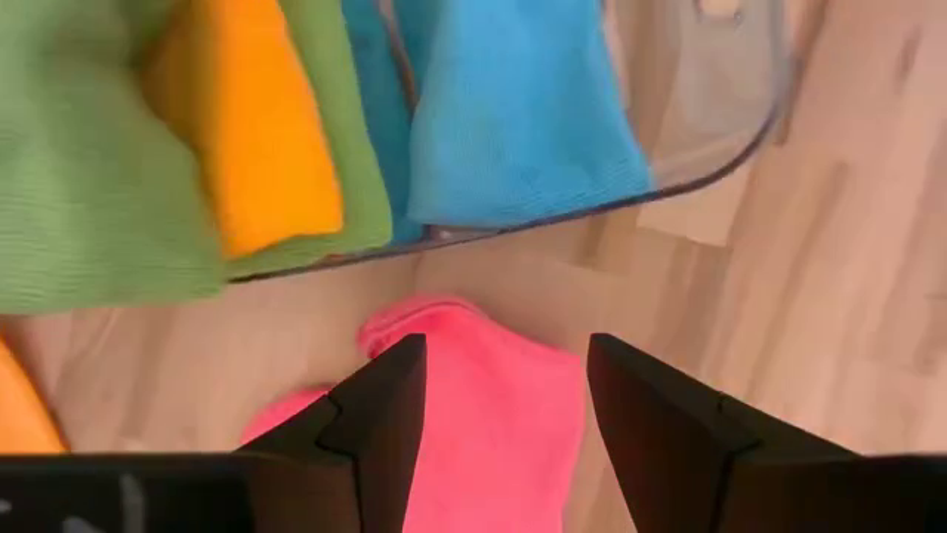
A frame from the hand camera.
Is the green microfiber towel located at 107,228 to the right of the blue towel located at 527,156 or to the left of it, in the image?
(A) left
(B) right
(A)
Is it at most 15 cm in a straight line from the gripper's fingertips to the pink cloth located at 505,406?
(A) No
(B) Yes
(B)
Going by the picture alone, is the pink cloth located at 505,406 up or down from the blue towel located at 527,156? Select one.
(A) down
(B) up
(A)
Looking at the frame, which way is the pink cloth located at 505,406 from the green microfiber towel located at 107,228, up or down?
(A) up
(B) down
(B)
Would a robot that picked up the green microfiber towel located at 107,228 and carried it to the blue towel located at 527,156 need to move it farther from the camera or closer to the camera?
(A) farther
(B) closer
(A)
